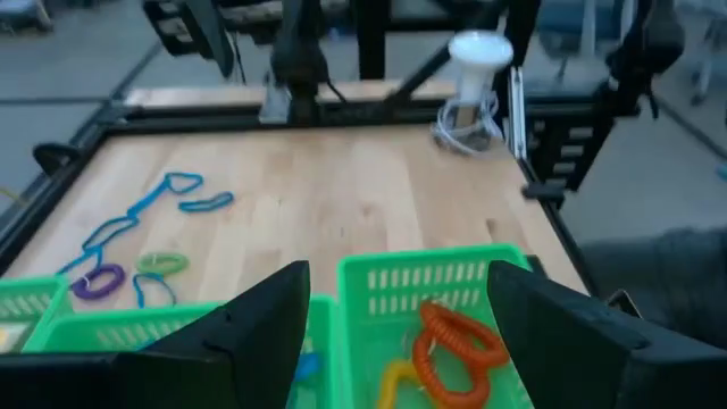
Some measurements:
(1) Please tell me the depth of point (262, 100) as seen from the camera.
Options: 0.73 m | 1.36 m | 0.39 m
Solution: 0.73 m
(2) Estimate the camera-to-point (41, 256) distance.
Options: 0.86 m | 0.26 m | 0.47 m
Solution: 0.47 m
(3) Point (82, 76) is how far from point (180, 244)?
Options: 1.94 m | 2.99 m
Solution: 2.99 m
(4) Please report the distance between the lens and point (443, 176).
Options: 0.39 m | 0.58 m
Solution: 0.58 m
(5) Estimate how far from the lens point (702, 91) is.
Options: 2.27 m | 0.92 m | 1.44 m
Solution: 2.27 m
